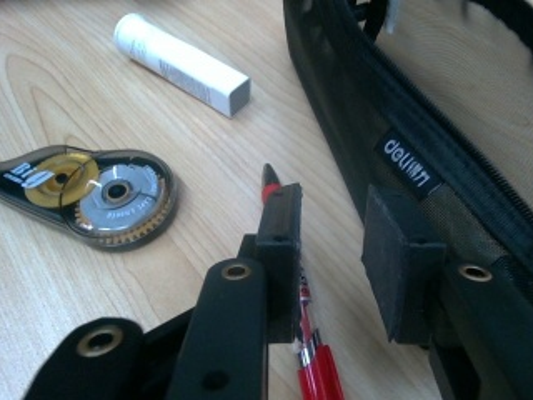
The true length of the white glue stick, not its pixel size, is 91 millimeters.
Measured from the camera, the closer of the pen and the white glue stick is the pen.
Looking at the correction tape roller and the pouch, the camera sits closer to the correction tape roller.
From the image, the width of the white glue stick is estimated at 25 millimeters.
